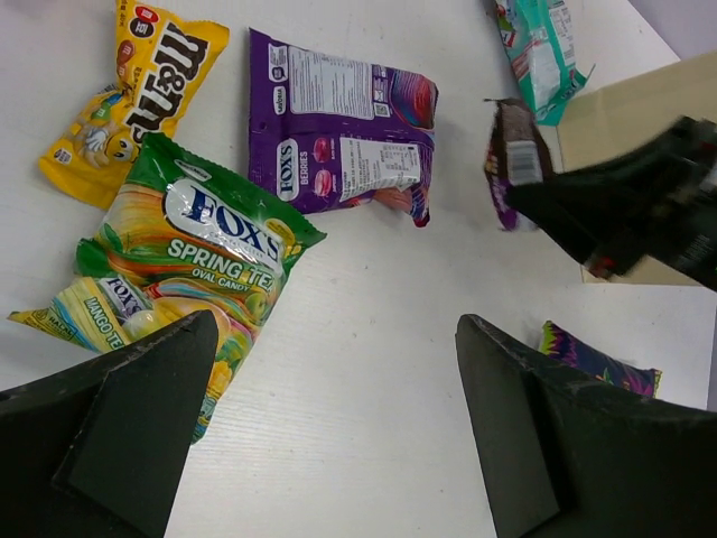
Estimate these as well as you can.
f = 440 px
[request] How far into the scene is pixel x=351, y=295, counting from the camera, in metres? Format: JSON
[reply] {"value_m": 0.354}
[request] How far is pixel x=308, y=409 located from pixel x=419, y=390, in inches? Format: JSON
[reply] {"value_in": 4.3}
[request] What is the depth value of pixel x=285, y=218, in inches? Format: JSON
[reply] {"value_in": 11.8}
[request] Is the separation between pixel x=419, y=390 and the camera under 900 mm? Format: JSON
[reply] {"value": true}
